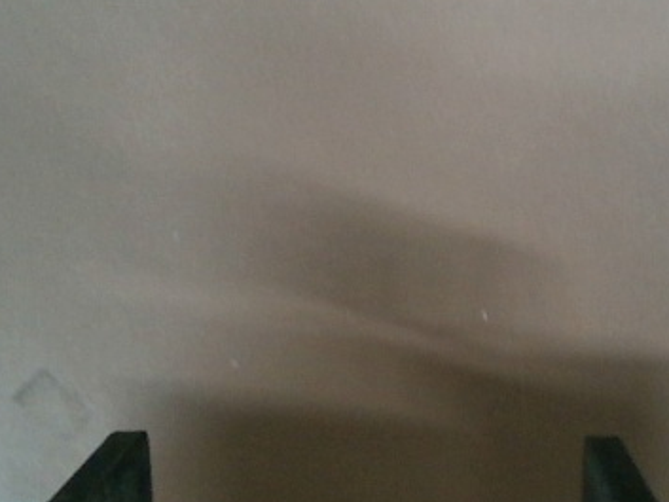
[INFO] nearer of the surface at column 561, row 154 and the surface at column 57, row 205: The surface at column 561, row 154.
[INFO] the surface at column 571, row 74 distance from viewpoint: 0.177m.
[INFO] the surface at column 398, row 36 camera range: 0.183m.
[INFO] the surface at column 453, row 249 distance from viewpoint: 0.206m.
[INFO] the surface at column 126, row 283 z distance from camera: 0.236m.
[INFO] the surface at column 21, row 112 distance to camera: 0.217m.
[INFO] the surface at column 561, row 154–the surface at column 57, row 205 distance: 0.148m.
